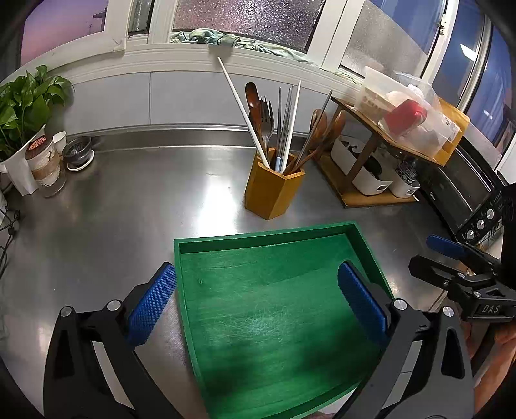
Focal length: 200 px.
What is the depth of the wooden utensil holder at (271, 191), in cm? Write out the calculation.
Real size ~ 8.3 cm
Opposite edges: (247, 182), (293, 196)
Size in the image = sqrt((293 - 247)**2 + (196 - 182)**2) = 48 px
Distance = focal length * real size / size in the image = 200 * 8.3 / 48 = 34.6 cm
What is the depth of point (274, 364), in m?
0.193
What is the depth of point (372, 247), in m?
0.383
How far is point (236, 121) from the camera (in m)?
0.466
